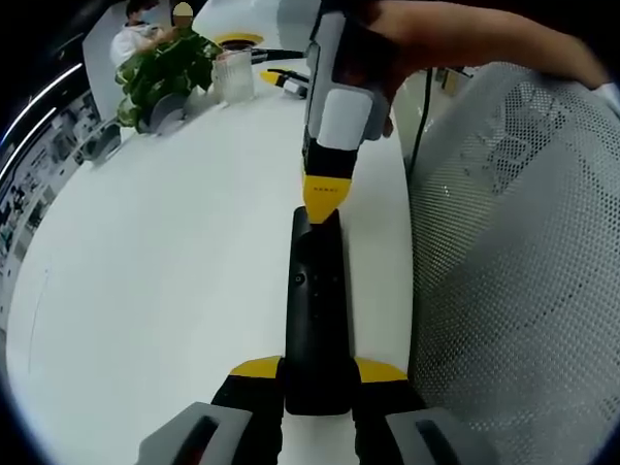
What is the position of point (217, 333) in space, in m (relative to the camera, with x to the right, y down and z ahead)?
(-0.065, 0.068, 0.129)

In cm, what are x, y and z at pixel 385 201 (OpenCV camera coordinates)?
(6.9, -2.9, 19.2)

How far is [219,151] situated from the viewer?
27.8 centimetres

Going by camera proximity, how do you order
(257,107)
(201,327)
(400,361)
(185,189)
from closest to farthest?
(400,361), (201,327), (185,189), (257,107)

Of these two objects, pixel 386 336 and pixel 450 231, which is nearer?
pixel 386 336

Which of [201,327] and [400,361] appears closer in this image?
[400,361]

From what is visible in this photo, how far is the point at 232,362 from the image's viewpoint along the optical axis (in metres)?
0.117

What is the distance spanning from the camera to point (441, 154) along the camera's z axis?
17.7cm

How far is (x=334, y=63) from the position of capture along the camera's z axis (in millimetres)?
70

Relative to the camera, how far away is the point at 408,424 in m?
0.043

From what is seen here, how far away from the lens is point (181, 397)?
98mm

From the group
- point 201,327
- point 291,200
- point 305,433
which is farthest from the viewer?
point 291,200

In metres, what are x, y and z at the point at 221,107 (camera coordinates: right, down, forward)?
(-0.209, -0.295, 0.420)

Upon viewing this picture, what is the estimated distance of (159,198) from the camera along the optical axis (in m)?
0.226

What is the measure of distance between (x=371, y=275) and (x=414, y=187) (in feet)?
0.391

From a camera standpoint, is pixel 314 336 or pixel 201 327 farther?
pixel 201 327

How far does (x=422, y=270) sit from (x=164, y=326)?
211mm

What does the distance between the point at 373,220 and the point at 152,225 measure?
232mm

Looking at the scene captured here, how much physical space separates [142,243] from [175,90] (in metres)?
0.416

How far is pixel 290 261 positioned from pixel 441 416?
0.418 feet

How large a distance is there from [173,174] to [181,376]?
25.4 cm

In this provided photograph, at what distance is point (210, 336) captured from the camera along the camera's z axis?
12.8 centimetres

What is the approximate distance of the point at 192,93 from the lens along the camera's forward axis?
16.82 inches
